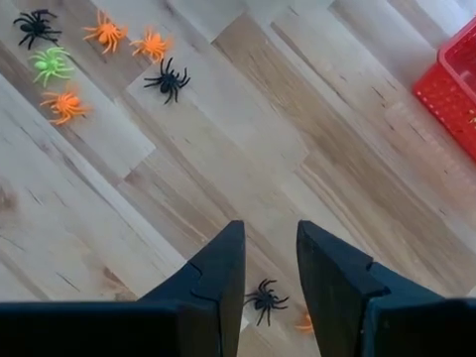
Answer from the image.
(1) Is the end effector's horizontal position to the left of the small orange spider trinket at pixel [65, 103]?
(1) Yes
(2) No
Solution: 2
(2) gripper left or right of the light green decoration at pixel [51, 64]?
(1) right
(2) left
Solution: 1
